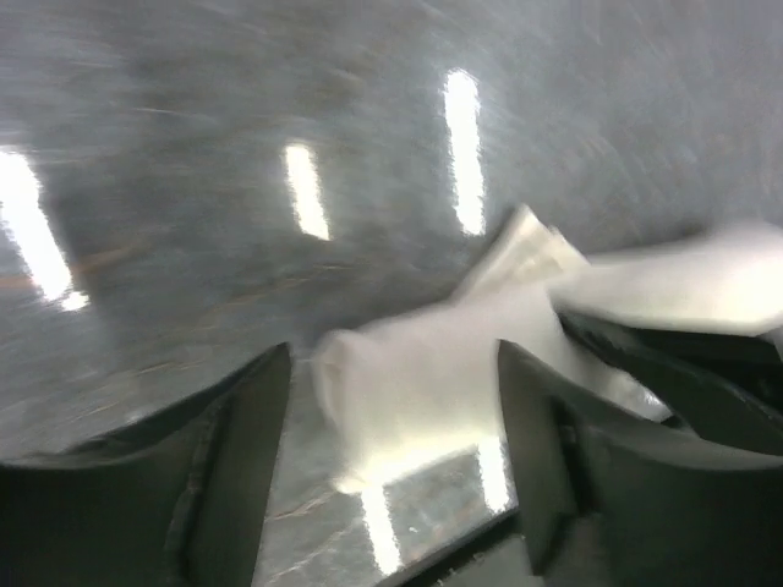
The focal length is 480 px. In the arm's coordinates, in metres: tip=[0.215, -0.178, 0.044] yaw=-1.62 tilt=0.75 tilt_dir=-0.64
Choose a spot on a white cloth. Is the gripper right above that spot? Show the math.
White cloth: at (406, 384)
Spot straight below the gripper: (349, 321)
Gap right in the picture: about 0.015 m
Gap up in the picture: about -0.021 m
Picture right, in the arm's axes = (cos(yaw), sin(yaw)) = (cos(-1.62), sin(-1.62)) = (-0.049, -0.999)
Picture up, in the arm's axes = (-sin(yaw), cos(yaw)) = (0.999, -0.049)
Move = gap right * picture right + gap up * picture up = 0.015 * (-0.049, -0.999) + (-0.021) * (0.999, -0.049) = (-0.022, -0.014) m
Goal = tip + move = (0.215, -0.178) + (-0.022, -0.014) = (0.193, -0.192) m
Distance to move = sqrt((-0.022)^2 + (-0.014)^2) = 0.026 m
Lined up (within 0.02 m)? 0.026 >= 0.02, so no
